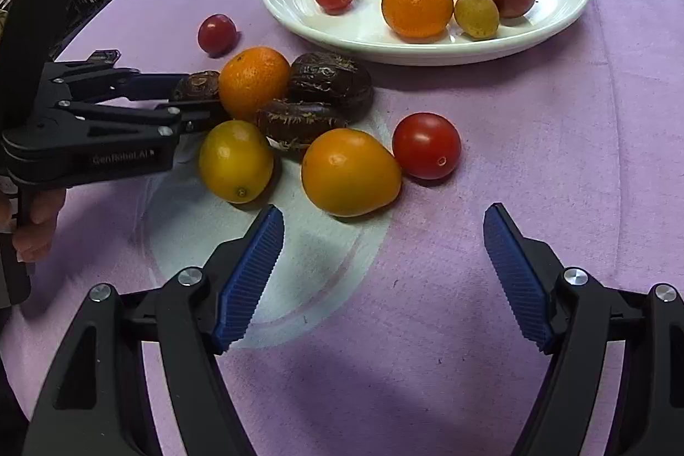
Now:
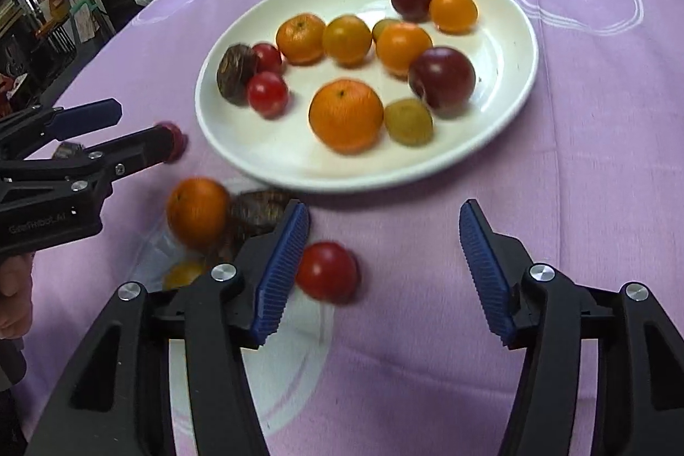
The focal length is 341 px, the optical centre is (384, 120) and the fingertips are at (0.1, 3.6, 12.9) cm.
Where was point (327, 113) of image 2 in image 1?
out of view
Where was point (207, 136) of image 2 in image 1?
[275, 11]
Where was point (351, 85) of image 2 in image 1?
out of view
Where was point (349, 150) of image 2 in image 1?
[417, 36]
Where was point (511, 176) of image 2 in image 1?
[569, 79]
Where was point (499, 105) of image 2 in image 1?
[557, 18]
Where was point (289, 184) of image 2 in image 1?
[361, 50]
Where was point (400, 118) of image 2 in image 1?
[471, 9]
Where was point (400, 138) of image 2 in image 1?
[469, 29]
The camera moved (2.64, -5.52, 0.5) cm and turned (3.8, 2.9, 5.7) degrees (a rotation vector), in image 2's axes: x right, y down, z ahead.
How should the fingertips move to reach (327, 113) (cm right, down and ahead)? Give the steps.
Match in image 1: out of view, so can't triangulate
Estimated depth ~ 18.9 cm
Right of the camera = (x - centre x) * depth / focal length = (327 - 384) * 18.9 / 341 = -3.2 cm
Down from the camera = (y - centre y) * depth / focal length = (113 - 120) * 18.9 / 341 = -0.4 cm
Offset = (right, down, depth) - fingertips = (-3.2, -0.4, 18.9) - (0.1, 3.6, 12.9) = (-3.3, -4.0, 6.0) cm
Between the fingers? no
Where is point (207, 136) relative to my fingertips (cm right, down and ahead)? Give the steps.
Match in image 1: (275, 11)
Lens distortion: too large to triangulate
Estimated depth ~ 19.1 cm
Right of the camera ~ -11.0 cm
Down from the camera ~ 1.0 cm
Offset = (right, down, depth) - fingertips = (-11.0, 1.0, 19.1) - (0.1, 3.6, 12.9) = (-11.1, -2.6, 6.2) cm
Between the fingers? no
